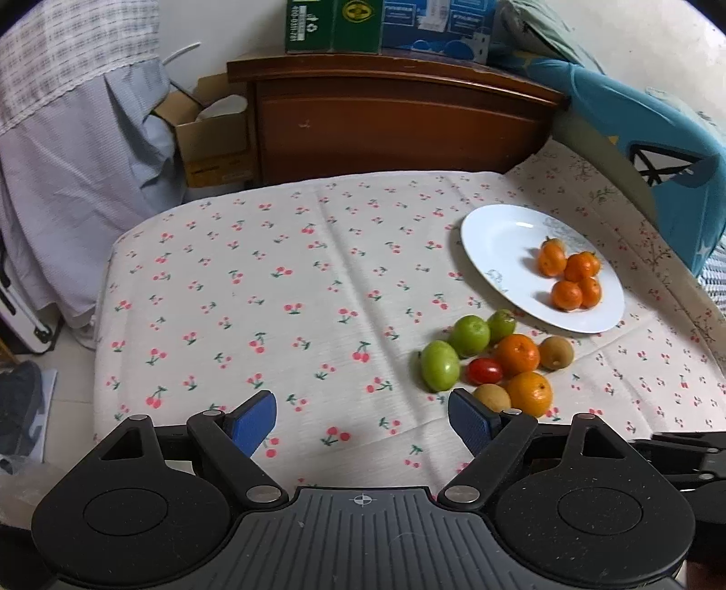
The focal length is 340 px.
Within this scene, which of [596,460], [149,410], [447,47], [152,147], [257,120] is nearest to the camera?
[596,460]

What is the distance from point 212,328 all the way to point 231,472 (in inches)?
8.00

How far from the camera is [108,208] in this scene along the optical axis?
420 mm

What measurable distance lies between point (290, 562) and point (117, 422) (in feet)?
0.713

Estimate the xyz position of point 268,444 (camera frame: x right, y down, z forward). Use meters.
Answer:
(-0.059, 0.081, 0.193)

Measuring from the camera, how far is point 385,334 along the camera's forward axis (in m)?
0.257

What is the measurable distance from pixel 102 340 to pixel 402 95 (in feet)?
1.438

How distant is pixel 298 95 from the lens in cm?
35.5

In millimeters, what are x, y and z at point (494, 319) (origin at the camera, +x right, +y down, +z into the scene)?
(100, 5, 246)

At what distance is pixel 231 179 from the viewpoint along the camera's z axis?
1.789 ft

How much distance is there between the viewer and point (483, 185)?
44.4cm

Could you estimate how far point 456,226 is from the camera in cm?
36.7

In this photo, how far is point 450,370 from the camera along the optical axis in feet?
0.716

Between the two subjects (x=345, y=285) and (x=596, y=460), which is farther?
(x=345, y=285)

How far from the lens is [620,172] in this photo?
0.326 metres

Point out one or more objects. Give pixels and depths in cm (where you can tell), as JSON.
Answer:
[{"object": "blue cushion", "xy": [654, 150]}, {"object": "cardboard box", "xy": [213, 140], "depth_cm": 47.7}, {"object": "wooden headboard", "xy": [389, 123], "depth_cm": 40.6}]

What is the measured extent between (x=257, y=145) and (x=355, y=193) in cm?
15.8

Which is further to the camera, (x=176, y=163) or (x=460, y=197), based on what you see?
(x=176, y=163)
